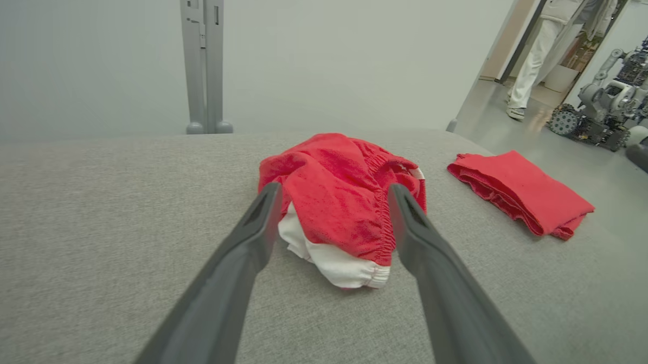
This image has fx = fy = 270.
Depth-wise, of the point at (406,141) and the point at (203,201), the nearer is the point at (203,201).
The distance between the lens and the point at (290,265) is two hundred twenty-one millimetres.
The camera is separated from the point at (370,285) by two hundred seven millimetres.
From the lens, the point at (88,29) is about four hundred sixty-two millimetres away.
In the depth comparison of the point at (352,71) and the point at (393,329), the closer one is the point at (393,329).
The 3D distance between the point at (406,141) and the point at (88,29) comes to six hundred thirty-one millimetres.
